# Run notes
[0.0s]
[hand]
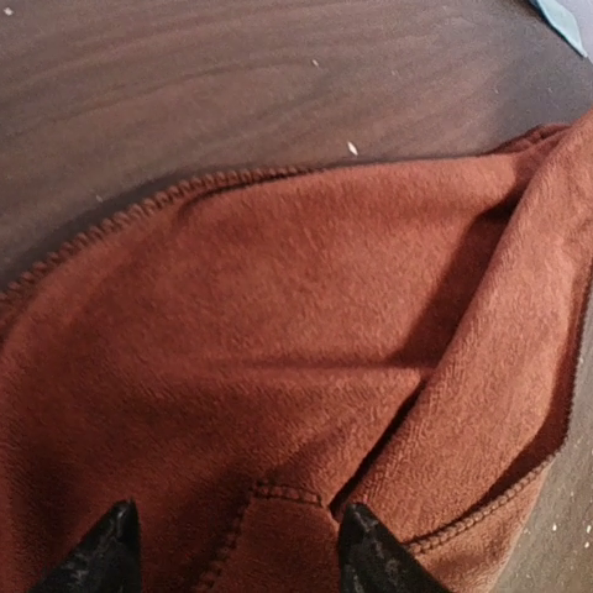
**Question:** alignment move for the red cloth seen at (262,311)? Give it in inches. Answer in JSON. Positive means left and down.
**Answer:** {"left_in": -0.3, "down_in": -1.1}

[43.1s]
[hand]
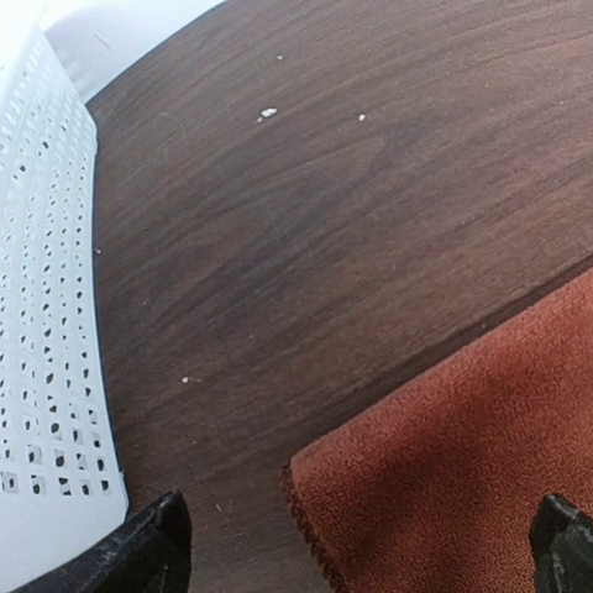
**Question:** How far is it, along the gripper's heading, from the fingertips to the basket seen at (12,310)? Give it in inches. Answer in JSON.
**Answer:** {"result_in": 1.7}

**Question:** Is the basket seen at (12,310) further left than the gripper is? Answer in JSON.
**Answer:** {"result": true}

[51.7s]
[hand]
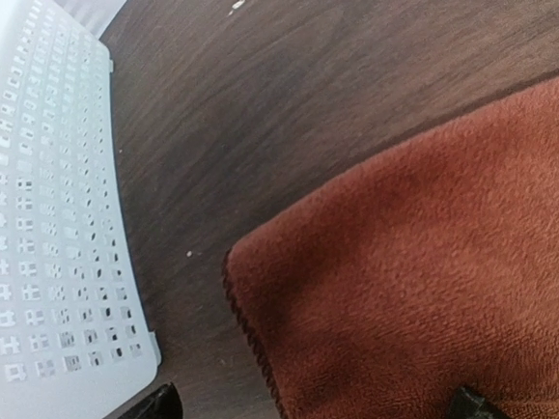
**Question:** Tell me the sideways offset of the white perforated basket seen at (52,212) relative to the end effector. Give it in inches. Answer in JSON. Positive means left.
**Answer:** {"left_in": 5.3}

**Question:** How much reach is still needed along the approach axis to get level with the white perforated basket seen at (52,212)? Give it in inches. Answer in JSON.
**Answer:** {"result_in": 2.4}

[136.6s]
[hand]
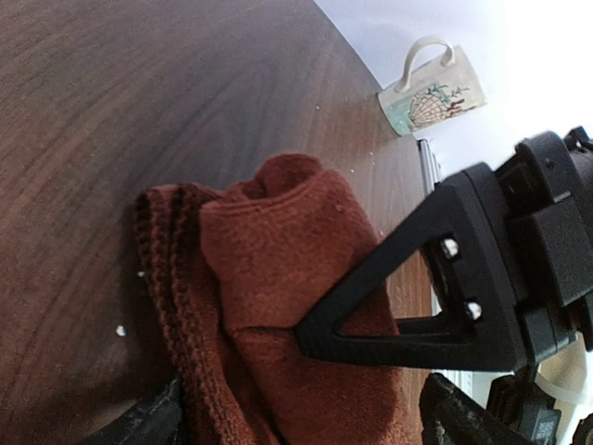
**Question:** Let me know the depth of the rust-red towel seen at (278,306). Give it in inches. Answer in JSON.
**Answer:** {"result_in": 3.8}

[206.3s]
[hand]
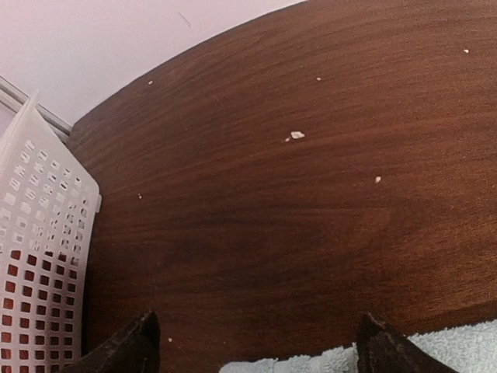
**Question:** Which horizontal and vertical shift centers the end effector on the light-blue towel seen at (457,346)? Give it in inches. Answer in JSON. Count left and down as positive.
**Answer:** {"left_in": -3.3, "down_in": 0.1}

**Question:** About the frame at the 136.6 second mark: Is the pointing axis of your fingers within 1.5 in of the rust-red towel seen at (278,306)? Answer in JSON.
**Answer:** {"result": true}

